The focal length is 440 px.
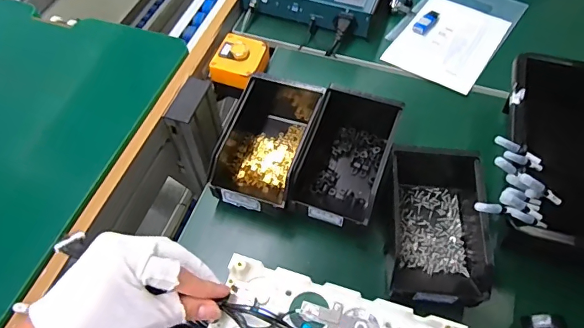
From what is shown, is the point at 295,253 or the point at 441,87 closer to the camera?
the point at 295,253

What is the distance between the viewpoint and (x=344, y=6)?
711mm

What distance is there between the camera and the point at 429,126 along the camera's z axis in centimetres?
65.8

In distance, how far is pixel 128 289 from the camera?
30.5 centimetres

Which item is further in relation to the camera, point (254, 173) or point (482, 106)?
point (482, 106)

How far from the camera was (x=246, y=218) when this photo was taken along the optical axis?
0.569 metres

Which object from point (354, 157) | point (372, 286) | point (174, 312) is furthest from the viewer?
point (354, 157)

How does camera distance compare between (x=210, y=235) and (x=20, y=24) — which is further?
(x=20, y=24)

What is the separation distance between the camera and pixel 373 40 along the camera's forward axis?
74.5 cm

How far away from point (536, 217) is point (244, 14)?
56.2 centimetres

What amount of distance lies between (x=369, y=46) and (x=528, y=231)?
0.396 m

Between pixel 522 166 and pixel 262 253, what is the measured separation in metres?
0.330

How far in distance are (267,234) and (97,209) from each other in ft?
0.697

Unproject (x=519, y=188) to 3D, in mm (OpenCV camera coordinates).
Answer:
(247, 26, 478)

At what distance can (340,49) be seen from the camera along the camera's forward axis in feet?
2.414

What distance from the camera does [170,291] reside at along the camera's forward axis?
0.334 metres

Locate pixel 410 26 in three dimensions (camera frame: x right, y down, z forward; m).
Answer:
(0.205, -0.238, 0.763)

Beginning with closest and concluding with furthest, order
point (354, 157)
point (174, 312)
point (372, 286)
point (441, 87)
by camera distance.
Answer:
point (174, 312) → point (372, 286) → point (354, 157) → point (441, 87)

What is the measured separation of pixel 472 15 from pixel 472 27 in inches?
1.14

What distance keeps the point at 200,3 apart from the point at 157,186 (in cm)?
35.4

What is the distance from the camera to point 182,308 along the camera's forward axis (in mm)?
334

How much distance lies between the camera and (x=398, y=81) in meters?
0.711

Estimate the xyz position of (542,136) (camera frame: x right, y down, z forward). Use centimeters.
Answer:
(33.9, -3.8, 59.5)
